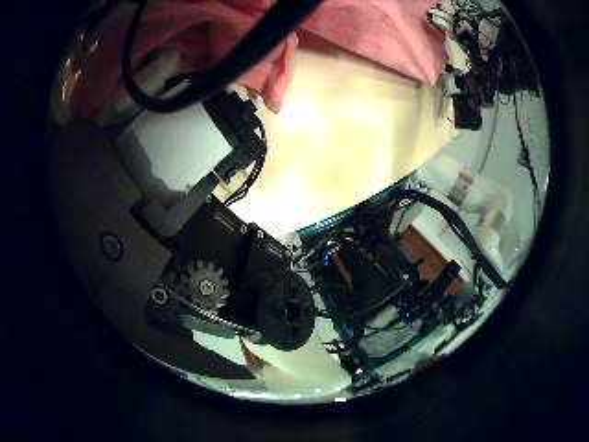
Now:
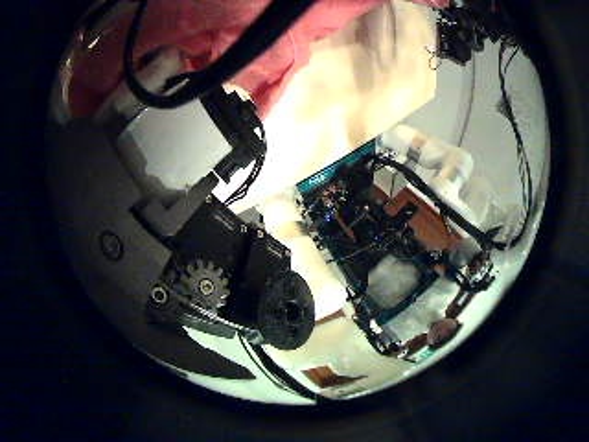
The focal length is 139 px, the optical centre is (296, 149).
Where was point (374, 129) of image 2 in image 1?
[419, 158]
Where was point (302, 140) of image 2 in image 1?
[324, 162]
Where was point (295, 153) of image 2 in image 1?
[305, 184]
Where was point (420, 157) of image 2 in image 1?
[466, 198]
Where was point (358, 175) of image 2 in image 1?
[376, 216]
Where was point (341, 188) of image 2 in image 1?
[353, 231]
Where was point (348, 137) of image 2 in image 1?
[392, 165]
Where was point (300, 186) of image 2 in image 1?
[302, 232]
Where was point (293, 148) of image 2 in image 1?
[304, 174]
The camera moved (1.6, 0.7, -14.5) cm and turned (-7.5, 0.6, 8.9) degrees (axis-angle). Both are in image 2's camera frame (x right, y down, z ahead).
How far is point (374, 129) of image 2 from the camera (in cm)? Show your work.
In image 1: (419, 158)
Lens distortion: too large to triangulate
Estimated depth ≈ 36.2 cm
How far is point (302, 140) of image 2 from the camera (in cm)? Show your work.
In image 1: (324, 162)
Lens distortion: small
Corrected for the turn = (324, 162) rotated by (7.5, -0.6, -8.9) degrees = (323, 139)
Disparity in x = 323 - 302 = 21 px
Pixels from centre = 323 - 296 = 27 px
Depth = (focal length · move right - pixels from centre · move ahead) / disparity = (139 · 1.6 - 27 · (-14.5)) / 21 = (222.4 - (-391.5)) / 21 = 613.9 / 21 = 29.2 cm
